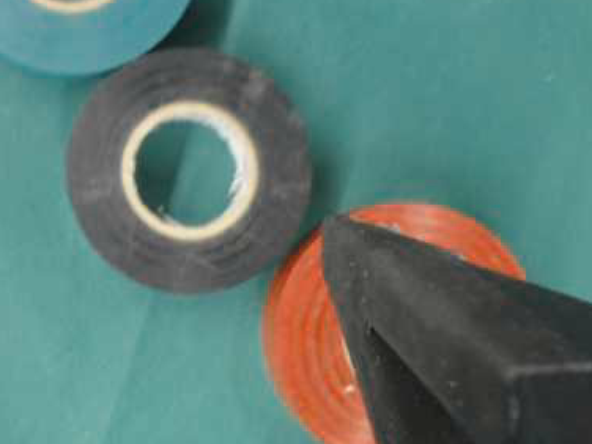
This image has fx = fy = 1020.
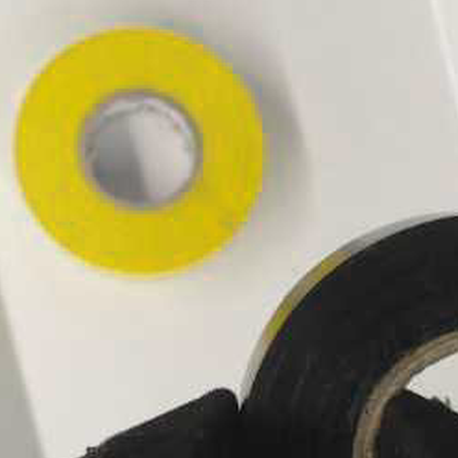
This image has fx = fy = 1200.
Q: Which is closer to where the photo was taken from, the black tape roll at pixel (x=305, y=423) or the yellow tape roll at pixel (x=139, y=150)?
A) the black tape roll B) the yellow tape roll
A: A
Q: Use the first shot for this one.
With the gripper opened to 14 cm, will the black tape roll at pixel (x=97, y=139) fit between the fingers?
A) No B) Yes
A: B
